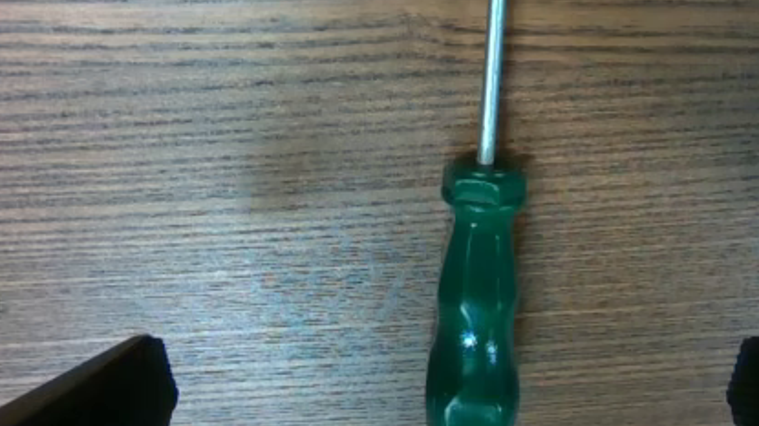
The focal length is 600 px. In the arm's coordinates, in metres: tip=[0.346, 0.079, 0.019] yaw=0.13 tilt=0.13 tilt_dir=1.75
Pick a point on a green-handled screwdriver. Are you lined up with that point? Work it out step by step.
Green-handled screwdriver: at (474, 384)
Where the gripper would land: (452, 308)
Error right in the picture ≈ 0.004 m
Error up in the picture ≈ -0.016 m
Picture right, in the arm's axes = (cos(yaw), sin(yaw)) = (cos(0.13), sin(0.13)) = (0.992, 0.130)
Picture up, in the arm's axes = (-sin(yaw), cos(yaw)) = (-0.130, 0.992)
Move = error right * picture right + error up * picture up = 0.004 * (0.992, 0.130) + (-0.016) * (-0.130, 0.992) = (0.006, -0.015) m
Goal = tip + move = (0.346, 0.079) + (0.006, -0.015) = (0.352, 0.064) m
Length of the move = sqrt(0.006^2 + (-0.015)^2) = 0.016 m
Lined up (within 0.02 m)? 0.016 < 0.02, so yes
